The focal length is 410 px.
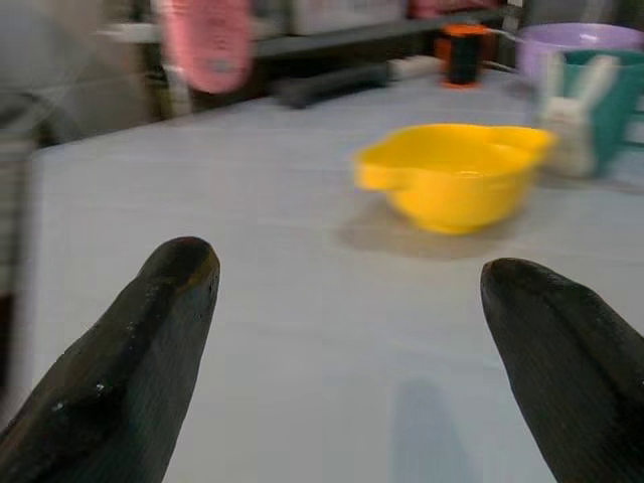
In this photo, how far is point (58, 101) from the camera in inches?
33.99

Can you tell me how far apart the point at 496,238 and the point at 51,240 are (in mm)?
352

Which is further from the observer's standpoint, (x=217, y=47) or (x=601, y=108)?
(x=217, y=47)

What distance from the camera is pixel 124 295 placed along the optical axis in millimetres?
72

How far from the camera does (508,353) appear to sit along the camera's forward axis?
0.087m

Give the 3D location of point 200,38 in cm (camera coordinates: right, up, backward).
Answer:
(-16.0, 26.3, -53.3)

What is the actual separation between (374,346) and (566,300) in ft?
0.492

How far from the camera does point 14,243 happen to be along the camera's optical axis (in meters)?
0.337

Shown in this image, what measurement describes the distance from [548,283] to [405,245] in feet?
0.700

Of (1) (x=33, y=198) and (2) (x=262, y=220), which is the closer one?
(2) (x=262, y=220)

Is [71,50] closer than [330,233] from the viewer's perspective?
No

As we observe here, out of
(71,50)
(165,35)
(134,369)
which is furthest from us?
(71,50)

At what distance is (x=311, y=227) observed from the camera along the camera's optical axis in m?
0.321

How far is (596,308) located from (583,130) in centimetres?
32.5

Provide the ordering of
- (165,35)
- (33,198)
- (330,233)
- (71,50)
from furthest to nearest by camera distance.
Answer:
(71,50) → (165,35) → (33,198) → (330,233)

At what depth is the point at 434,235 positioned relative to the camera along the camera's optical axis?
11.75 inches

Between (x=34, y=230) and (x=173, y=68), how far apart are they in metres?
0.338

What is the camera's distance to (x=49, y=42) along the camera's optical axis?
830mm

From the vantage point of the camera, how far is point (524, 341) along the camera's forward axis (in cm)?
8.1

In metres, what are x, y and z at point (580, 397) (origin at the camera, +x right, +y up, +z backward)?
(0.042, -0.026, -0.065)

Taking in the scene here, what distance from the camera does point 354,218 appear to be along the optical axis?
1.076 ft

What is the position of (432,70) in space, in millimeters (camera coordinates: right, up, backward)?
(206, 316, -760)

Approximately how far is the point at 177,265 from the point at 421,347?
162mm
